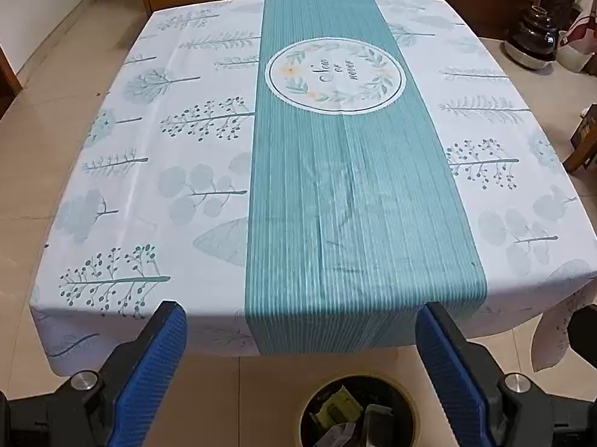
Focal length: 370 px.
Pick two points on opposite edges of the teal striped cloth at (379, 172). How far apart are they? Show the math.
Real span ≈ 22.1 cm
Edge pixels: (251, 174), (450, 171)
Apparent span = √((450 - 251)² + (174 - 171)²) = 199 px
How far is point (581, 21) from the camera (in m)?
0.870
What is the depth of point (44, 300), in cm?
30.9
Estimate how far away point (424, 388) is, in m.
0.814
